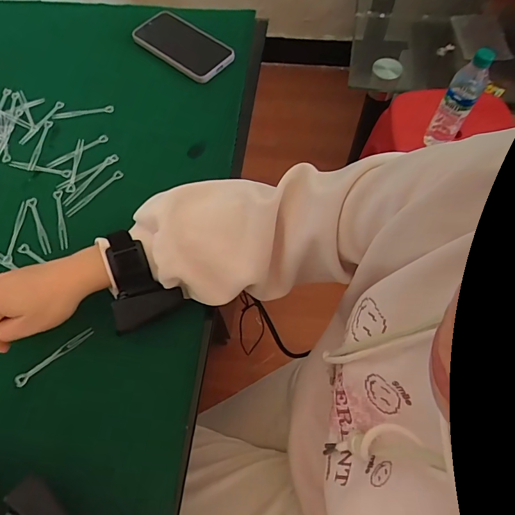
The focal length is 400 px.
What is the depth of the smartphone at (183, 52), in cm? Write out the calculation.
Edge pixels: (145, 21), (222, 70)
Actual size parallel to the image plane ≈ 14.1 cm
Size in the image = √((222 − 145)² + (70 − 21)²) = 91 px
Distance from the camera = focal length × actual size / size in the image = 400 × 14.1 / 91 = 62.0 cm
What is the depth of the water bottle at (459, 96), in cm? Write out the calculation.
Edge pixels: (490, 48), (430, 145)
Actual size parallel to the image plane ≈ 23.1 cm
Size in the image = √((490 − 430)² + (145 − 48)²) = 114 px
Distance from the camera = focal length × actual size / size in the image = 400 × 23.1 / 114 = 81.1 cm
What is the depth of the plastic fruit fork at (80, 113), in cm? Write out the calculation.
Edge pixels: (52, 116), (114, 109)
Actual size parallel to the image plane ≈ 8.8 cm
Size in the image = √((114 − 52)² + (116 − 109)²) = 62 px
Distance from the camera = focal length × actual size / size in the image = 400 × 8.8 / 62 = 56.8 cm
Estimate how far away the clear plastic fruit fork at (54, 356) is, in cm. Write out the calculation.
Edge pixels: (15, 385), (92, 328)
Actual size parallel to the image plane ≈ 10.1 cm
Size in the image = √((92 − 15)² + (385 − 328)²) = 96 px
Distance from the camera = focal length × actual size / size in the image = 400 × 10.1 / 96 = 42.1 cm
